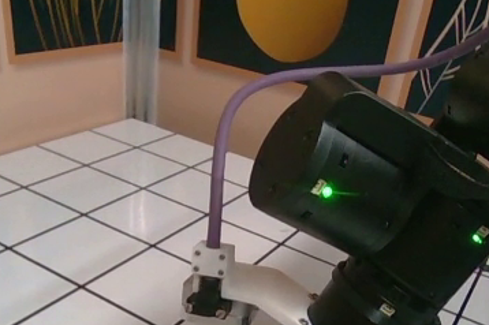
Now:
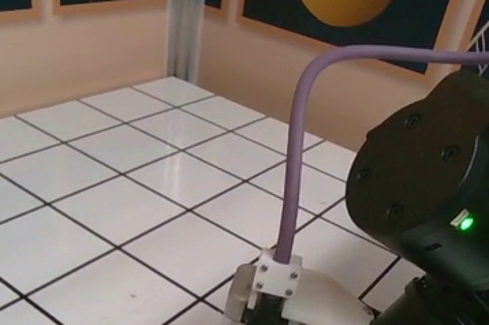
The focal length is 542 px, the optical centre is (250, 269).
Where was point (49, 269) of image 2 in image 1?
[11, 313]
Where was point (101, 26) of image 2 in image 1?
[58, 73]
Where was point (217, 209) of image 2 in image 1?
[181, 243]
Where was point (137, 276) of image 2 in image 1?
[101, 314]
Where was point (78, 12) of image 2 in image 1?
[34, 61]
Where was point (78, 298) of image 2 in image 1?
out of view
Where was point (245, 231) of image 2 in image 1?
hidden
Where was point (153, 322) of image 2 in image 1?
out of view
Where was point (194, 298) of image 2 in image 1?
out of view
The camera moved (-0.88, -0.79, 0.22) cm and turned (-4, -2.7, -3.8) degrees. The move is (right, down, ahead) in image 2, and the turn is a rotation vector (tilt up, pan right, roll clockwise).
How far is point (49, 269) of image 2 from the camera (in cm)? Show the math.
In image 1: (11, 313)
Lens distortion: small
Without the rotation = (11, 313) rotated by (4, 2.7, 3.8) degrees = (40, 260)
Disparity in x = 40 − 49 = -9 px, too small to triangulate
Depth by eye ≈ 45.7 cm
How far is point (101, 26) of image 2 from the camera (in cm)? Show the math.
In image 1: (58, 73)
Lens distortion: small
Without the rotation = (58, 73) rotated by (4, 2.7, 3.8) degrees = (96, 21)
Disparity in x = 96 − 101 = -5 px, too small to triangulate
Depth by eye ≈ 78.3 cm
